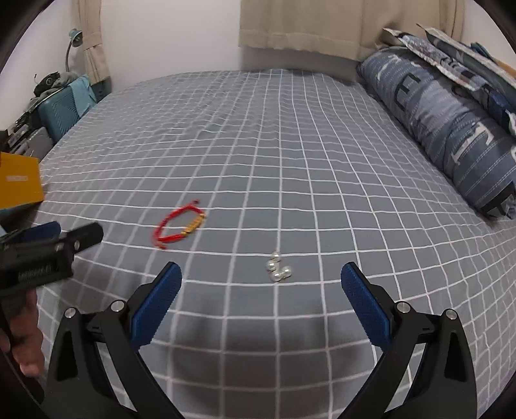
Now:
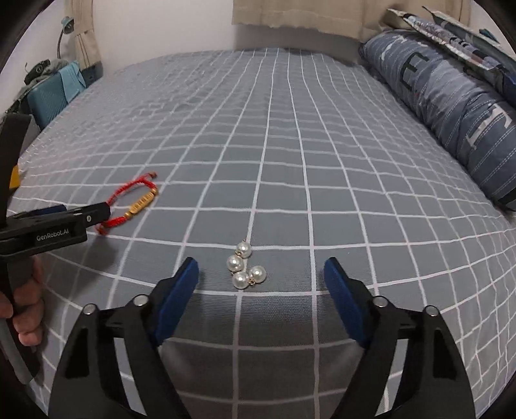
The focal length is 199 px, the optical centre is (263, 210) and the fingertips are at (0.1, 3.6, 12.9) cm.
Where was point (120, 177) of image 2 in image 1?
[164, 201]
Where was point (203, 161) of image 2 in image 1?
[235, 190]
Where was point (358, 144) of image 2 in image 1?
[353, 170]
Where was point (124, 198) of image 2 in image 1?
[176, 220]
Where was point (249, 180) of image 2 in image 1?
[273, 207]
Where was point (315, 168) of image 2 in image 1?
[320, 195]
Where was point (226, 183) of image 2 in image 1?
[257, 209]
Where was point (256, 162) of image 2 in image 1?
[276, 191]
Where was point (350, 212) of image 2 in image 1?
[345, 229]
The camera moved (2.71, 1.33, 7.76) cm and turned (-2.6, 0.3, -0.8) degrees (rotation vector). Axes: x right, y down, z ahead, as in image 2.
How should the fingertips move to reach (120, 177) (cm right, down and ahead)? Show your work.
Match in image 1: (164, 201)
Lens distortion: too large to triangulate
Depth ≈ 20.1 cm
Right of the camera ≈ -18.0 cm
Down from the camera ≈ -4.2 cm
Offset = (right, down, depth) - fingertips = (-18.0, -4.2, 20.1) - (0.1, 3.6, 12.9) = (-18.1, -7.8, 7.2) cm
Is that point where the fingertips would close? no
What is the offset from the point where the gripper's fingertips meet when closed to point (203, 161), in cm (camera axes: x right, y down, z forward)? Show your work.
Match in image 1: (235, 190)
Lens distortion: too large to triangulate
Depth ≈ 22.2 cm
Right of the camera ≈ -7.1 cm
Down from the camera ≈ -5.8 cm
Offset = (right, down, depth) - fingertips = (-7.1, -5.8, 22.2) - (0.1, 3.6, 12.9) = (-7.2, -9.4, 9.3) cm
Is that point where the fingertips would close? no
